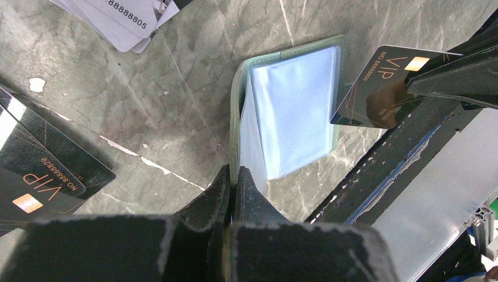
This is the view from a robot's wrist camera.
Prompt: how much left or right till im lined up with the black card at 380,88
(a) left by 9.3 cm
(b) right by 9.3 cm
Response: (b) right by 9.3 cm

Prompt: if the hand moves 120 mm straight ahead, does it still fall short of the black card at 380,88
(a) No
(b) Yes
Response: (a) No

